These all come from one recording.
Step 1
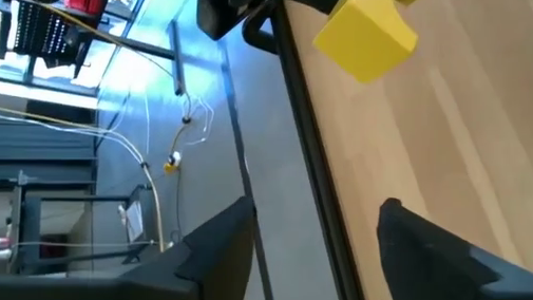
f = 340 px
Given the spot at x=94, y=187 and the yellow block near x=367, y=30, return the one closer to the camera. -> the yellow block near x=367, y=30
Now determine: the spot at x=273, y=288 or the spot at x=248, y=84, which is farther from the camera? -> the spot at x=248, y=84
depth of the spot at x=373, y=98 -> roughly 0.37 meters
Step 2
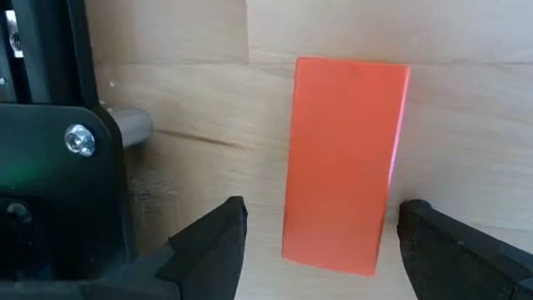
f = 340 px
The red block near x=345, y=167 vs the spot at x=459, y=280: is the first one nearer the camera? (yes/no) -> no
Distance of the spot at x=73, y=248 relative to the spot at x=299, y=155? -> roughly 0.08 meters
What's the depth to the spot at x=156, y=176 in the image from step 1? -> roughly 2.66 meters
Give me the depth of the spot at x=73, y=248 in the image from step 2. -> roughly 0.11 meters
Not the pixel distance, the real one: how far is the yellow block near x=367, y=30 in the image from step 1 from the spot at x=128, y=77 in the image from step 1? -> roughly 3.51 meters
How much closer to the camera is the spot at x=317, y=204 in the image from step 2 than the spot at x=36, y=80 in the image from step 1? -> 3.16 meters
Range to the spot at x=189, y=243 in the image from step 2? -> roughly 0.07 meters
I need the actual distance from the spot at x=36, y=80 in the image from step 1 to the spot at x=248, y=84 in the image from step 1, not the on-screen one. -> roughly 2.49 meters
